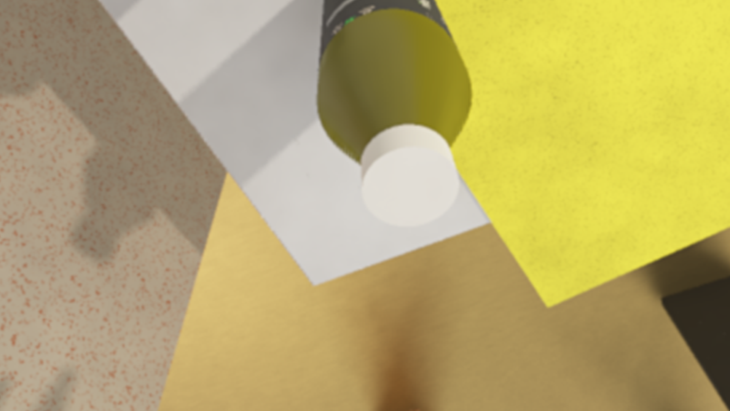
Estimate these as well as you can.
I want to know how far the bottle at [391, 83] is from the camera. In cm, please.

17.9 cm.

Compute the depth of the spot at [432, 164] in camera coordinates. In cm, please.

15.8 cm.

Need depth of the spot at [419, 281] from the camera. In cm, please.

161.2 cm.

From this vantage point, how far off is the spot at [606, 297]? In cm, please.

169.4 cm.

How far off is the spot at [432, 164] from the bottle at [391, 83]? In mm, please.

37 mm.

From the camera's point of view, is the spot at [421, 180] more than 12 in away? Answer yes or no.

No.

